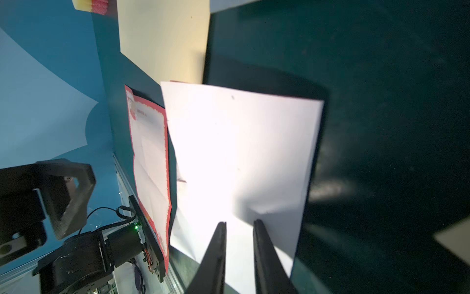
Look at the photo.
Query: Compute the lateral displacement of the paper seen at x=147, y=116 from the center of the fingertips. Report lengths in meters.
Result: left by 0.116
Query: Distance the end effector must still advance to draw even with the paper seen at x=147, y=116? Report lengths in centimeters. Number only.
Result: 14.1
